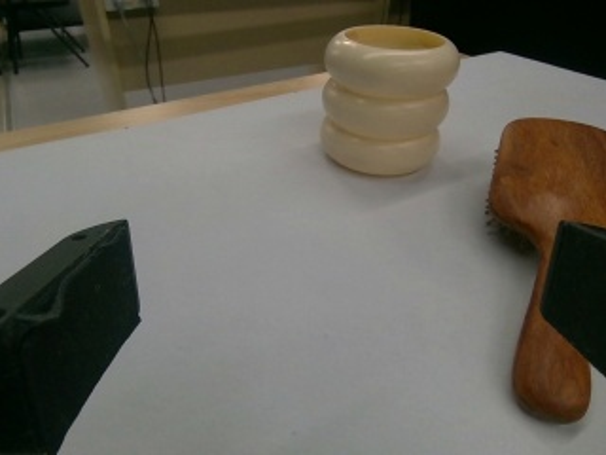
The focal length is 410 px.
**How far into the scene is the cup @ [391, 101], counting from the camera?**
305 millimeters

**Estimate the camera's range to the spot at pixel [110, 296].**
80 millimeters

**How far from the camera would you say the spot at pixel [80, 19] is?**
2744 millimeters

**camera to the spot at pixel [175, 211] distance pls**
297 millimeters

**Length of the straight line joining the spot at pixel [356, 29] and the cup @ [391, 101]?**
82 millimeters

**how far away is the spot at pixel [356, 29] from the camera in this shot**
341 millimeters

**Identify the one closer to the camera: the spot at pixel [213, 247] or the spot at pixel [266, 315].**
The spot at pixel [266, 315]

